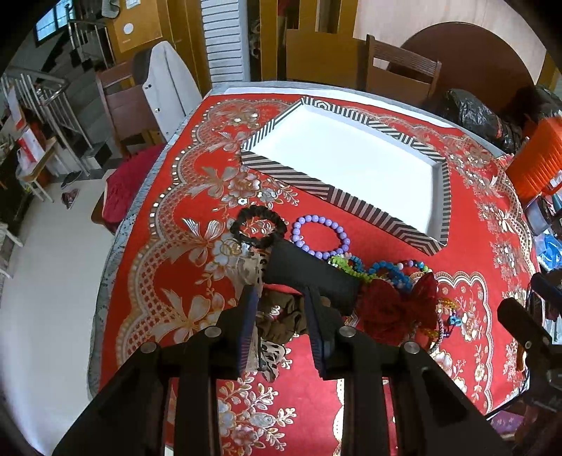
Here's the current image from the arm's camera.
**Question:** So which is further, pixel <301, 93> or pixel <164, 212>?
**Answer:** Pixel <301, 93>

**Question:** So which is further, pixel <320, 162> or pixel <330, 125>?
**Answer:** Pixel <330, 125>

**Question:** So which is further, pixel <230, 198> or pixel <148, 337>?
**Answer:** Pixel <230, 198>

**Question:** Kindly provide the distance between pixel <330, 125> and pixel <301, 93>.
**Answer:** 17.9 cm

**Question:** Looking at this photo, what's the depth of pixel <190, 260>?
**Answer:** 25.5 cm

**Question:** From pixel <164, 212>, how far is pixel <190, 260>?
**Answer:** 9.6 cm

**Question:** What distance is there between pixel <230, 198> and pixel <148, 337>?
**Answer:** 22.2 cm

